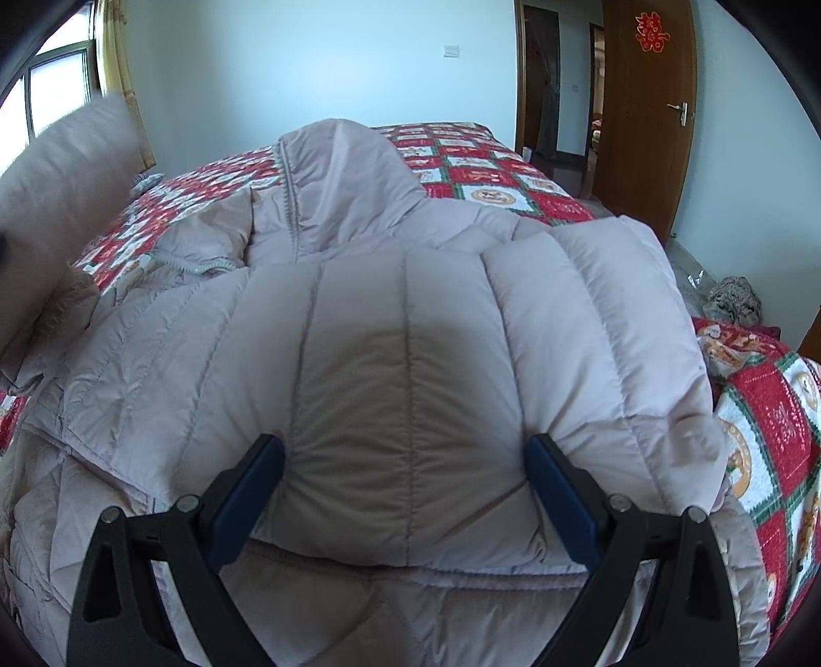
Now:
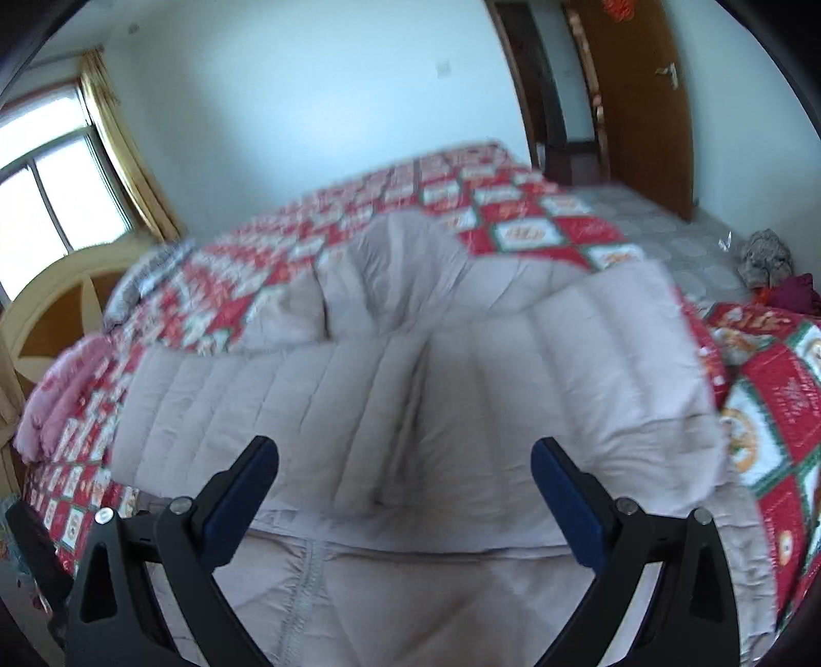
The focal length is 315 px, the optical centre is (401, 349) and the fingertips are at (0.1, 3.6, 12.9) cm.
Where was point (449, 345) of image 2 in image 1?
[374, 271]
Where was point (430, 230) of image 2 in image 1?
[386, 154]
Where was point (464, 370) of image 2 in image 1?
[387, 301]
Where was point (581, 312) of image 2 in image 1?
[551, 262]
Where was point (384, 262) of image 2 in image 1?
[319, 171]
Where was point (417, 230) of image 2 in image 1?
[369, 148]
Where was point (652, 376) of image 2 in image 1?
[643, 357]
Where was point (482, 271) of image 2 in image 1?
[437, 208]
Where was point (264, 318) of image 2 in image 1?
[180, 228]
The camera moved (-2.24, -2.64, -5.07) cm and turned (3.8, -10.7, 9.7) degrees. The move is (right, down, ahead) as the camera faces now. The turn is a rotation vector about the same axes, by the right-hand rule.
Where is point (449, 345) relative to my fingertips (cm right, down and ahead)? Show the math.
Same point in image 1: (374, 271)
Lens distortion: small
With the camera's turn undone = (374, 271) rotated by (-3.8, 10.7, -9.7) degrees = (422, 294)
Shift in y = 294 - 345 = -51 px
Pixels from centre = 294 - 349 = -55 px
Depth = (focal length · move down - pixels from centre · move ahead) / shift = (315 · (-2.64) - (-55) · (-5.07)) / (-51) = (-831.6 - 278.85) / (-51) = -1110.45 / (-51) = 21.8 cm
Right of the camera = (x - centre x) · depth / focal length = (449 - 401) · 21.8 / 315 = 3.3 cm
Down from the camera = (y - centre y) · depth / focal length = (345 - 349) · 21.8 / 315 = -0.3 cm
Offset = (right, down, depth) - fingertips = (3.3, -0.3, 21.8) - (0.1, 3.6, 12.9) = (3.2, -3.9, 8.9) cm
Between the fingers? no
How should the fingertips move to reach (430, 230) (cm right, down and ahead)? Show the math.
Same point in image 1: (386, 154)
Lens distortion: too large to triangulate
Estimated depth ≈ 26.7 cm
Right of the camera ≈ 2.6 cm
Down from the camera ≈ -10.6 cm
Offset = (right, down, depth) - fingertips = (2.6, -10.6, 26.7) - (0.1, 3.6, 12.9) = (2.5, -14.2, 13.8) cm
Between the fingers? no
